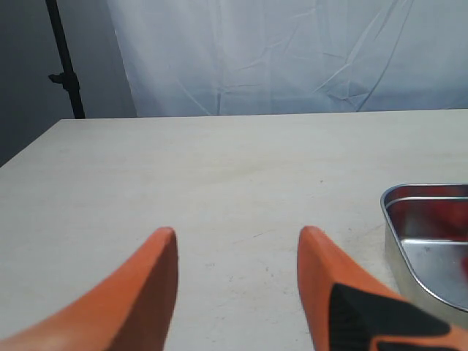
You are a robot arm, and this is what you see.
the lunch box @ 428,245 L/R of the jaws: right
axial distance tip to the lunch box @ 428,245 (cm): 21.8
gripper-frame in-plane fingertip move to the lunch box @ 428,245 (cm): 20.0 to the right, then 14.2 down
